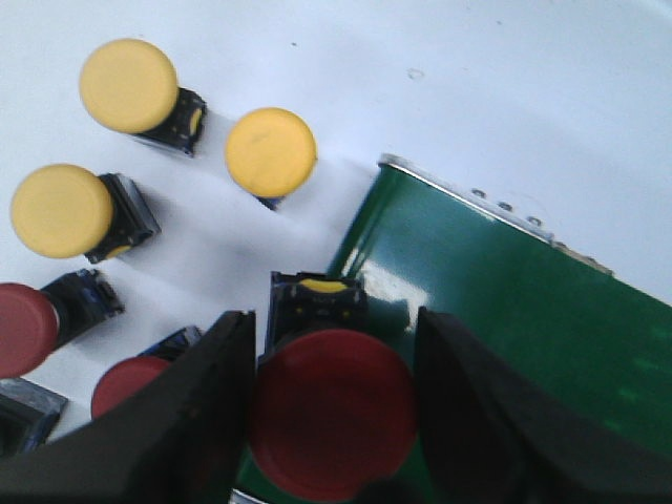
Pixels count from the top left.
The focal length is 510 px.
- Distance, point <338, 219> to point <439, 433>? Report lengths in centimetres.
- Taking depth into account, point <338, 219> and point <439, 433> are 19.2 centimetres apart.
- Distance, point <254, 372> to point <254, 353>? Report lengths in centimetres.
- Taking depth into account, point <254, 372> and point <254, 353> are 0.4 centimetres apart.
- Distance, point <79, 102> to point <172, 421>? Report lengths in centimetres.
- Taking depth into account, point <79, 102> and point <172, 421> are 25.8 centimetres apart.
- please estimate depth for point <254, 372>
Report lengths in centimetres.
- Looking through the camera, point <254, 372> is about 12.2 centimetres away.
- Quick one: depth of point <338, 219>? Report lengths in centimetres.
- Point <338, 219> has a depth from the camera of 29.0 centimetres.
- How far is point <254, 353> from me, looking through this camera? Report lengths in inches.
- Measured from the camera, point <254, 353> is 4.8 inches away.
